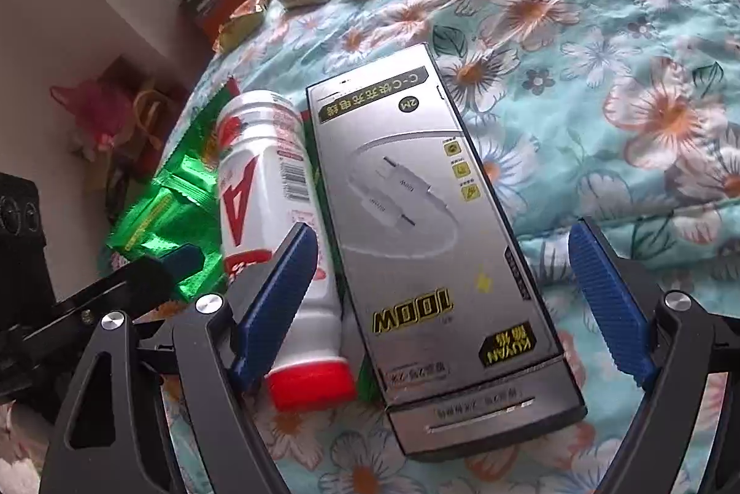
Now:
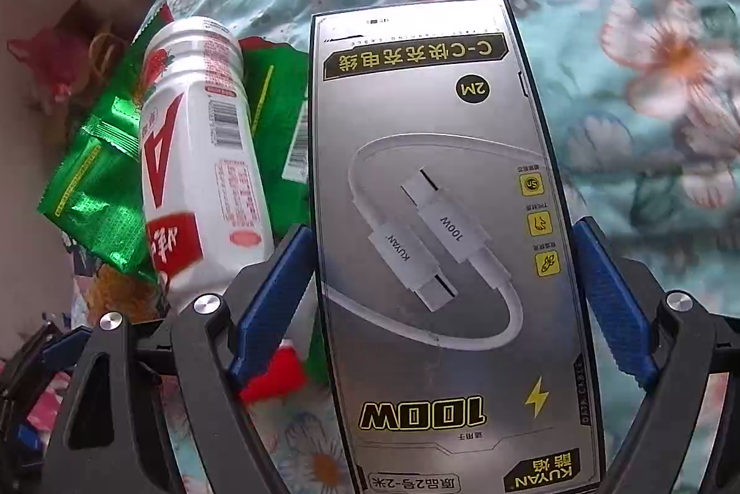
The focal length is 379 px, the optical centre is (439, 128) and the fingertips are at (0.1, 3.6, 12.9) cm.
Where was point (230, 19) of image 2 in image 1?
[287, 91]
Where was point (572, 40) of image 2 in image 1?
[580, 111]
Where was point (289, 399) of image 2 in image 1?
[337, 418]
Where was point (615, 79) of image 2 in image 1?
[615, 141]
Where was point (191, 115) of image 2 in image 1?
[266, 173]
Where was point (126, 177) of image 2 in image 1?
[195, 222]
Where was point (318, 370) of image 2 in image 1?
[366, 391]
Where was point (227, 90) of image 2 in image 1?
[295, 155]
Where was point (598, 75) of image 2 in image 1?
[601, 139]
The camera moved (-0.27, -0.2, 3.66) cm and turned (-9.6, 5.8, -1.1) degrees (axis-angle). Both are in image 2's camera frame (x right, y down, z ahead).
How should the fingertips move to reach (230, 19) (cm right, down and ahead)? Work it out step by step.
Match in image 1: (287, 91)
Lens distortion: too large to triangulate
Depth by eye ≈ 25.0 cm
Right of the camera ≈ -16.1 cm
Down from the camera ≈ -8.4 cm
Offset = (right, down, depth) - fingertips = (-16.1, -8.4, 25.0) - (0.1, 3.6, 12.9) = (-16.2, -12.0, 12.1) cm
Between the fingers? no
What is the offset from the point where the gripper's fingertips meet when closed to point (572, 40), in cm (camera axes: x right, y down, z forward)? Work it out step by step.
Match in image 1: (580, 111)
Lens distortion: small
With the camera's turn undone = (580, 111) rotated by (9.6, -5.8, 1.1) degrees = (541, 50)
Shift in x = 541 - 572 = -31 px
Pixels from centre = 541 - 439 = 102 px
Depth = (focal length * move right - pixels from centre * move ahead) / shift = (379 * (-0.27) - 102 * 3.66) / (-31) = (-102.33 - 373.32) / (-31) = -475.65 / (-31) = 15.3 cm
Right of the camera ≈ 5.7 cm
Down from the camera ≈ -3.8 cm
Offset = (right, down, depth) - fingertips = (5.7, -3.8, 15.3) - (0.1, 3.6, 12.9) = (5.6, -7.4, 2.4) cm
Between the fingers? no
